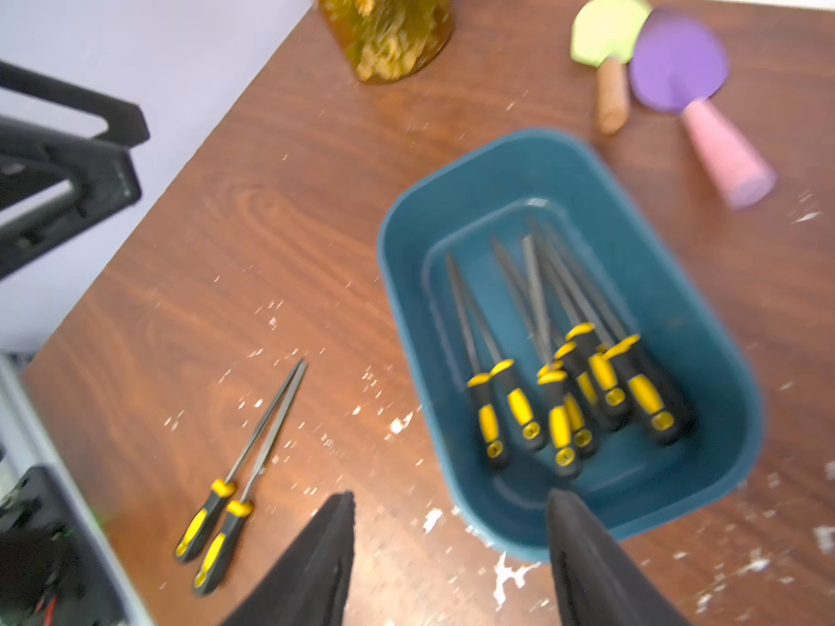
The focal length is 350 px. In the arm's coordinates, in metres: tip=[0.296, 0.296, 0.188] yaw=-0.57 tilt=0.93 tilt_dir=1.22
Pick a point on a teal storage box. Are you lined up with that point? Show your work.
Teal storage box: at (536, 172)
Spot straight below the gripper: (504, 502)
Gap right in the picture ≈ 0.047 m
Gap up in the picture ≈ 0.220 m
Picture right, in the arm's axes = (cos(yaw), sin(yaw)) = (cos(-0.57), sin(-0.57)) = (0.842, -0.540)
Picture up, in the arm's axes = (-sin(yaw), cos(yaw)) = (0.540, 0.842)
Move = gap right × picture right + gap up × picture up = 0.047 × (0.842, -0.540) + 0.220 × (0.540, 0.842) = (0.158, 0.160) m
Target = tip + move = (0.296, 0.296) + (0.158, 0.160) = (0.454, 0.456) m
Length of the move = √(0.158² + 0.160²) = 0.225 m
Lined up (within 0.02 m)? 0.225 ≥ 0.02, so no
